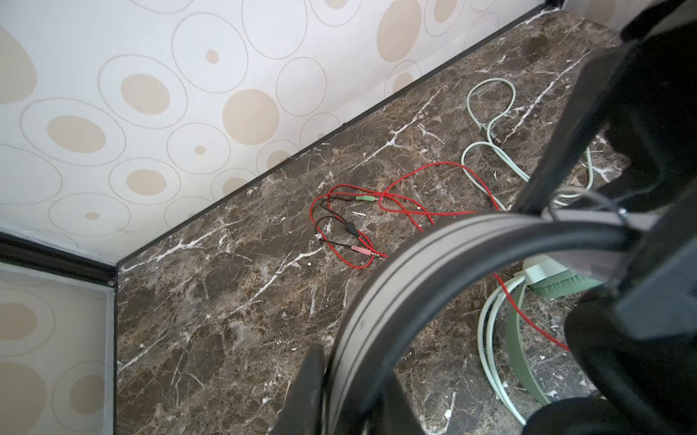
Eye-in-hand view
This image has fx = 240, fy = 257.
Would the gripper have to move left or right to meet the pink plug at [360, 249]?
Answer: Right
Would the gripper have to move left or right to meet the green plug at [365, 198]?
Answer: Right
How far should I advance the hand so its fingertips are level with the green plug at [365, 198]? Give it in cm.
Answer: ~34.5 centimeters
What advance is still needed to bring the fingertips level with the pink plug at [360, 249]? Give it in cm.
Answer: ~27.5 centimeters
